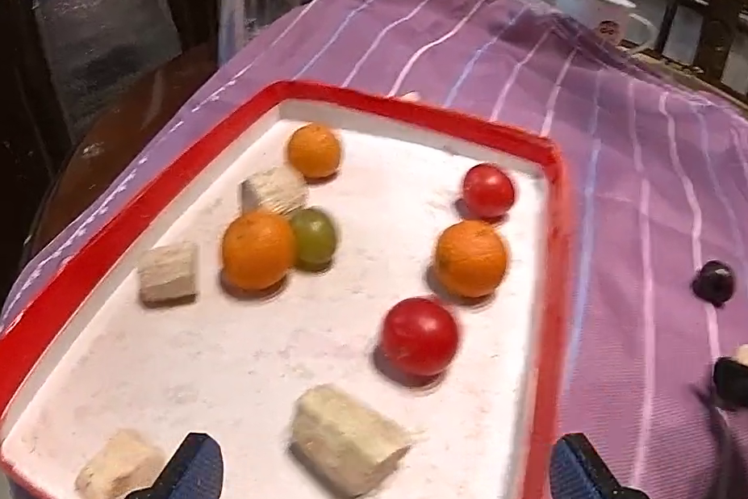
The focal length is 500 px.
**Held up as a printed transparency and seen from its reverse side, which side of the green grape seen at (x=315, y=229) would the white mug seen at (x=592, y=6) be on, left or right?
[A] right [B] left**
B

**If this photo were rotated 180 degrees, which would then sit nearer the bottom edge, the white mug seen at (x=592, y=6) or the red tomato seen at (x=418, y=334)?
[A] the red tomato [B] the white mug**
B

**Would the white mug seen at (x=592, y=6) have to move leftward in the image to sit directly above or below the red tomato seen at (x=418, y=334)?
[A] no [B] yes**
B

**If the two objects were slid sideways until they lined up along the camera's line of sight, which would be blocked from view, the white mug seen at (x=592, y=6) or the green grape seen at (x=315, y=229)?
[A] the white mug [B] the green grape**
A

